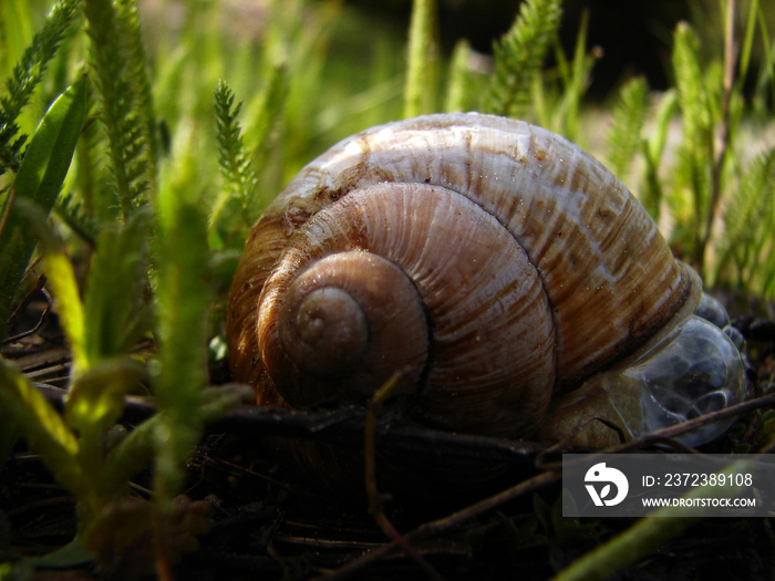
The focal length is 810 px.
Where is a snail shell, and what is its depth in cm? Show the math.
Pixel: (450, 276)
Edges: (230, 296), (685, 266)
Apparent size = sqrt((685 - 230)**2 + (296 - 266)**2) = 456 px
True size ~ 3.6 cm
Depth = focal length * true size / apparent size = 810 * 3.6 / 456 = 6.4 cm
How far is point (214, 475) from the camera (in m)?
0.07
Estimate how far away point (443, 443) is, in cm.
5.8
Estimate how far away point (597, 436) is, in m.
0.07
